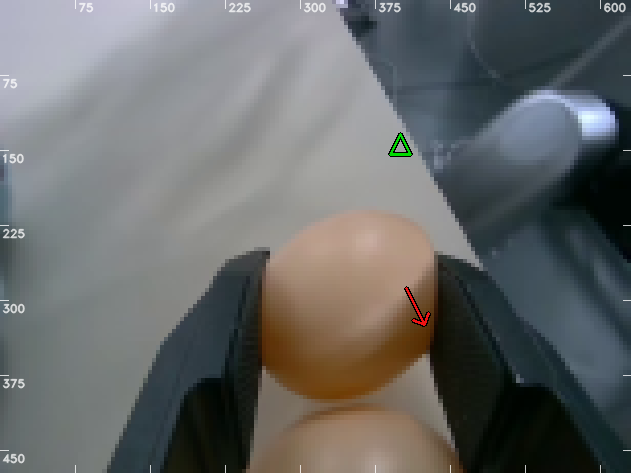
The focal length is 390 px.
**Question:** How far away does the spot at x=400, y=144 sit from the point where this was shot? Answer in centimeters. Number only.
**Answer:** 17

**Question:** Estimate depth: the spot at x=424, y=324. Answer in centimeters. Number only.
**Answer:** 8

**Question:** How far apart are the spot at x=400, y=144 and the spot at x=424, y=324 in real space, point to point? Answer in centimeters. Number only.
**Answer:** 11

